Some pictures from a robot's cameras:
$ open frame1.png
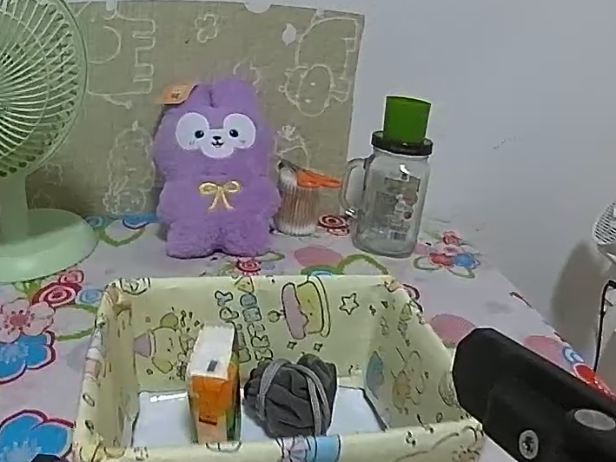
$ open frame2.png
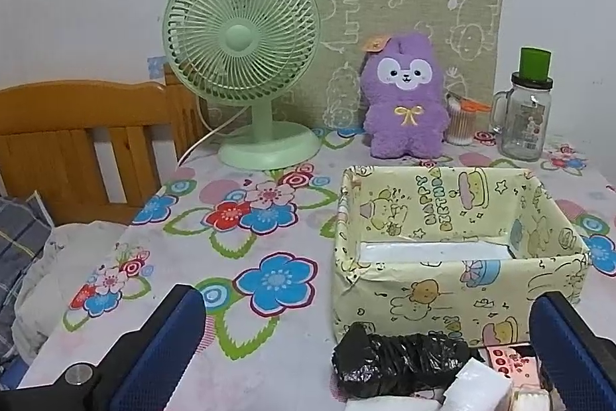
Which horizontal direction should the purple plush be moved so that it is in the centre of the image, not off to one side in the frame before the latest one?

Right

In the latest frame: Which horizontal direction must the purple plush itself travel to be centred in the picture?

Left

